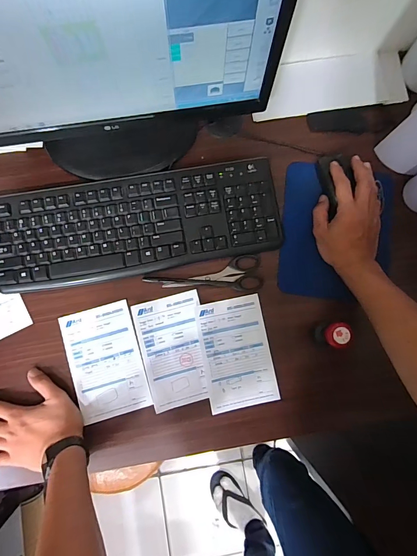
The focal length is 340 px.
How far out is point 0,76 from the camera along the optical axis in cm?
35.5

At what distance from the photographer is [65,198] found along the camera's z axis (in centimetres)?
51.4

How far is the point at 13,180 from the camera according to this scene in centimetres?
60.2

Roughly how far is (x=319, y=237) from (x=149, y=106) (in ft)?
1.01

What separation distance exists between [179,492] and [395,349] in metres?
1.12

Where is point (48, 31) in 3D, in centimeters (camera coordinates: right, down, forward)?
(-15.1, -23.3, 31.8)

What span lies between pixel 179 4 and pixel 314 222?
13.03 inches

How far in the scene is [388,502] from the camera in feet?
2.04

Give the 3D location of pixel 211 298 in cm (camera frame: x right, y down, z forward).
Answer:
(0.4, 3.1, 52.2)

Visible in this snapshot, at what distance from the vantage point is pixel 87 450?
0.47 meters

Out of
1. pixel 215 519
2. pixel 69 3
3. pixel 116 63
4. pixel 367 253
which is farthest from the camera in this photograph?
pixel 215 519

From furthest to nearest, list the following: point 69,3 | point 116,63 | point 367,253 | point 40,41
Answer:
point 367,253 → point 116,63 → point 40,41 → point 69,3

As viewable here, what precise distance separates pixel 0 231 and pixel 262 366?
17.59 inches

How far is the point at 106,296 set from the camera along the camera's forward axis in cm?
51.4

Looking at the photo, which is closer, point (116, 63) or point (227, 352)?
point (116, 63)

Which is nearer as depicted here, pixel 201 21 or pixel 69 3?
pixel 69 3

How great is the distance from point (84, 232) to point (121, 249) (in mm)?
62

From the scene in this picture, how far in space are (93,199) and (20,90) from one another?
16.8 centimetres

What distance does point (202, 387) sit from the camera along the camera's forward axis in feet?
1.67

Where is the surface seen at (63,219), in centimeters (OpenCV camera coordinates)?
(-22.0, -8.9, 51.1)

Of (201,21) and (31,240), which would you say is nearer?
(201,21)

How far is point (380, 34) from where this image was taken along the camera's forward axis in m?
0.53

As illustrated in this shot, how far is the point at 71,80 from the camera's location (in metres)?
0.38
